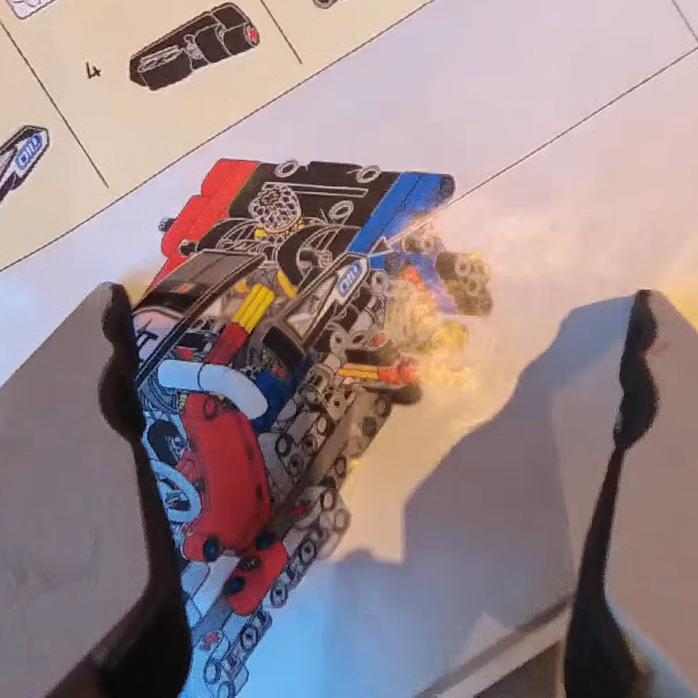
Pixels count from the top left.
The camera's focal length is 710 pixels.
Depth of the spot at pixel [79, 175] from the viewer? Approx. 151 mm
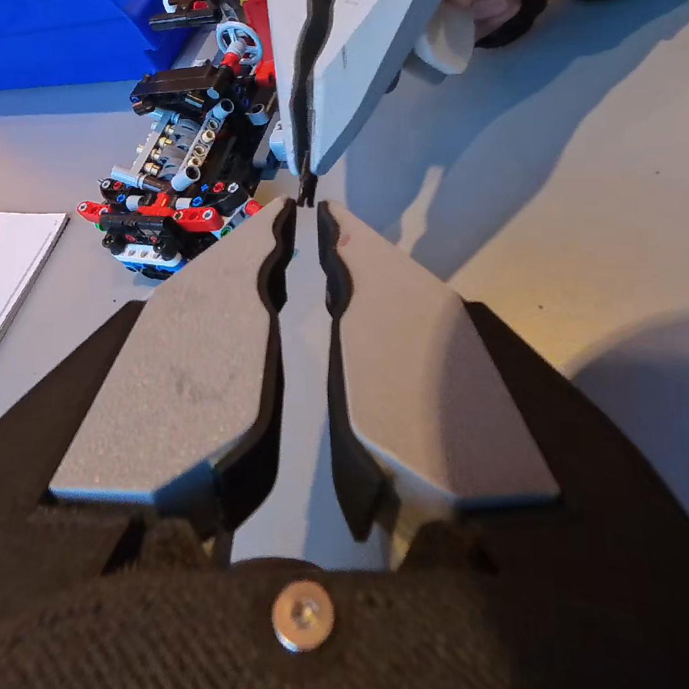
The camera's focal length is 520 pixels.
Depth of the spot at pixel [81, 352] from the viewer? Approx. 83 mm
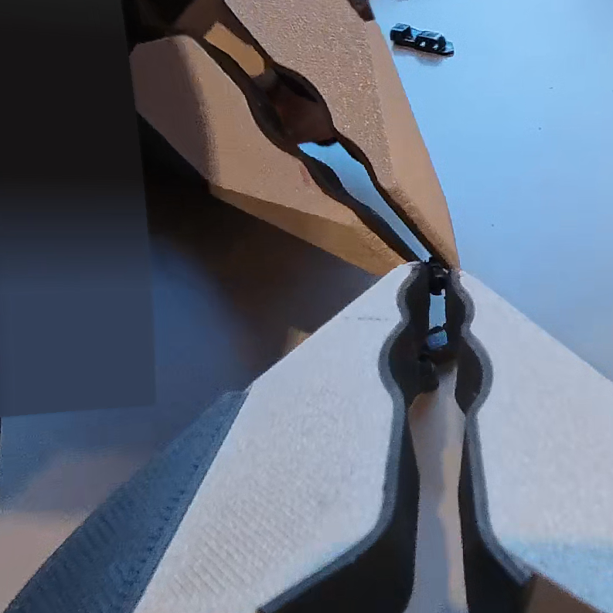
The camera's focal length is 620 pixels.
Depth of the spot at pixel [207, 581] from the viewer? Approx. 71 mm
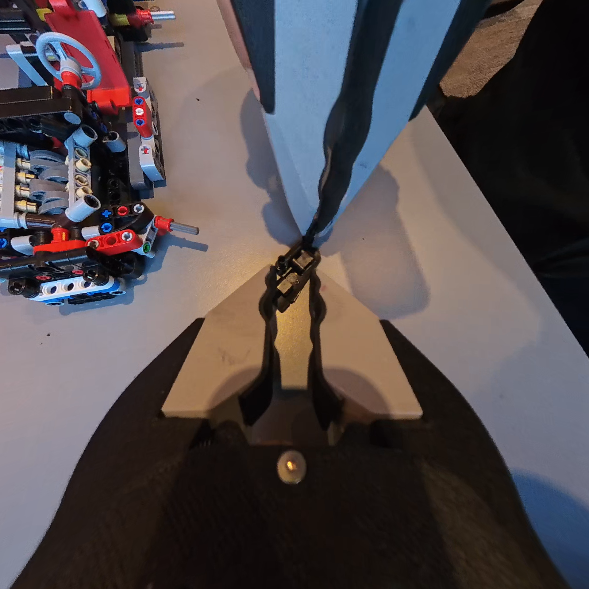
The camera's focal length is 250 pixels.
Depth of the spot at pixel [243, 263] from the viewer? Approx. 155 mm
